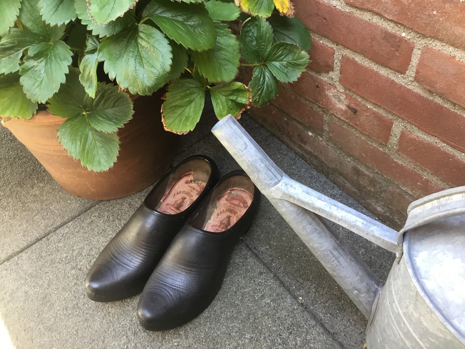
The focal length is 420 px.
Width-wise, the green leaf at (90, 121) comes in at 11.1 centimeters.
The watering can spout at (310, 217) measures 6.0 centimeters across.
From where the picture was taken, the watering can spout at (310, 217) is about 53.6 centimeters away.
